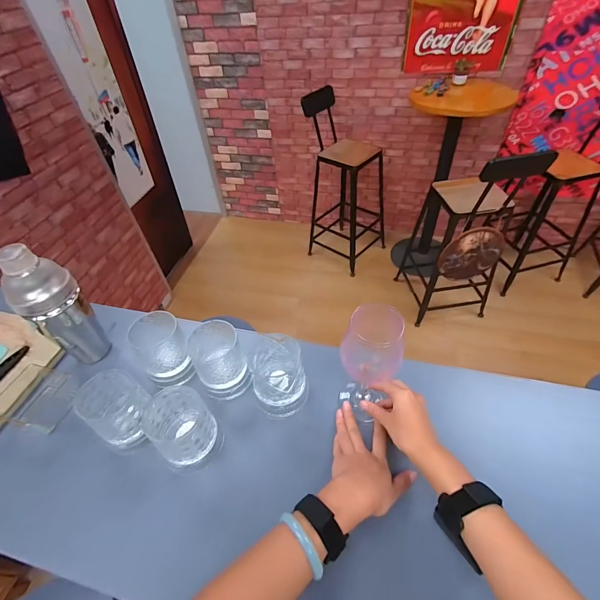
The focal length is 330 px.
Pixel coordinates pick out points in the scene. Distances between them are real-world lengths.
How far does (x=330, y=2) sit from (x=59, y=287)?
1.954 meters

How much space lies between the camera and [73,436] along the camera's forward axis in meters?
0.510

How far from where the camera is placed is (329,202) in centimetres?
242.2

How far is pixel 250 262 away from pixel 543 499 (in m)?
1.827

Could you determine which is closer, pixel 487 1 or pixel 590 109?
pixel 487 1

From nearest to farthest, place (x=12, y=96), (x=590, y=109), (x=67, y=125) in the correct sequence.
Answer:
(x=12, y=96), (x=67, y=125), (x=590, y=109)

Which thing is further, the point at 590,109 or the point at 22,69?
the point at 590,109

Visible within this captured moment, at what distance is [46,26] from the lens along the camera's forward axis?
51.00 inches

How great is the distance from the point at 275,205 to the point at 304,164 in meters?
0.390

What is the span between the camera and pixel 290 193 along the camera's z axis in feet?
8.234

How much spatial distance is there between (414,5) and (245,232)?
1490 mm

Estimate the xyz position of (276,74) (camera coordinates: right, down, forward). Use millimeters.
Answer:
(-140, -1317, 1952)

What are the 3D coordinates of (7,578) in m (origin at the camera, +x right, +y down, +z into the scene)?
(-0.843, 0.804, 0.963)

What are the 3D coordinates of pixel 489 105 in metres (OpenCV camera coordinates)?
(0.985, -1.011, 1.739)

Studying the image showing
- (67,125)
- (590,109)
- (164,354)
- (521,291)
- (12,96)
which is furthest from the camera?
(521,291)

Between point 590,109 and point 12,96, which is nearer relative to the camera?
point 12,96

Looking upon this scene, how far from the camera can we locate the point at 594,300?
1918 mm

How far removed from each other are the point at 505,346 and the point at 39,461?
212.0cm

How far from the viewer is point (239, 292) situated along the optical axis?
6.827 ft

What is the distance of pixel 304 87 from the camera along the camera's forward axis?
6.484 feet

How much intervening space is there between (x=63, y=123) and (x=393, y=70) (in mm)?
1612

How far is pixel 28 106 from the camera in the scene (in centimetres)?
120.8

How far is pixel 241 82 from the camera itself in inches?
80.64
